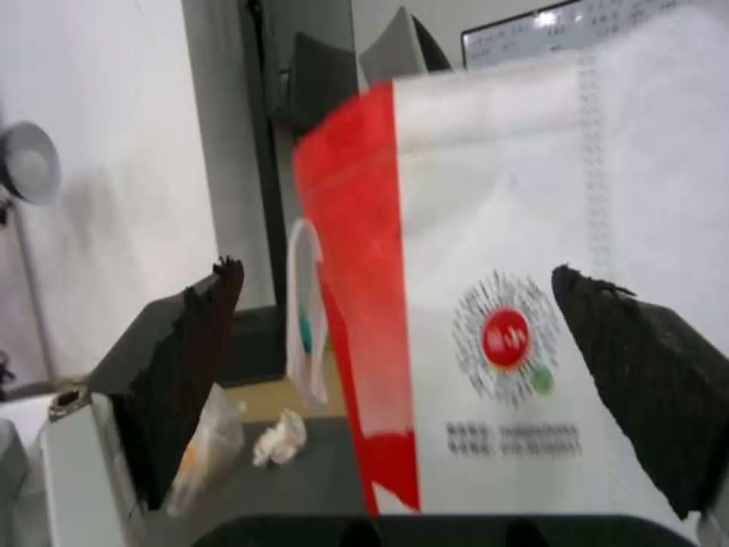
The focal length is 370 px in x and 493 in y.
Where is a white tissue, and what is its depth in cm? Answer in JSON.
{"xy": [282, 441], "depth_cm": 50.3}
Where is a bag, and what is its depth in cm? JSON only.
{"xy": [216, 443], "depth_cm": 47.8}
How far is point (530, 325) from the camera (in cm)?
17.0
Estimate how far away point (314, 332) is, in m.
0.29
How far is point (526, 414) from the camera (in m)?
0.17
